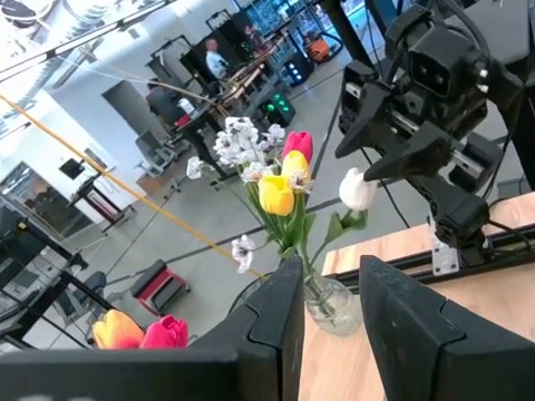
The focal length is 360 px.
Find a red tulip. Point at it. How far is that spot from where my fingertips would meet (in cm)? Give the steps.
Where the fingertips would meet: pixel (328, 267), depth ~ 11.0 cm
Red tulip: pixel (298, 143), depth ~ 41.7 cm
Ahead = object depth - fingertip depth = 41.7 - 11.0 = 30.7 cm
Right of the fingertips ~ -0.6 cm
Down from the fingertips ~ -8.9 cm
Distance = sqrt(ahead**2 + right**2 + down**2) = sqrt(30.7**2 + (-0.6)**2 + (-8.9)**2) = 32.0 cm
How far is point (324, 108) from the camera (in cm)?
454.2
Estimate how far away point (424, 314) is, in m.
0.067
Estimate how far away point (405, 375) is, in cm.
7.2
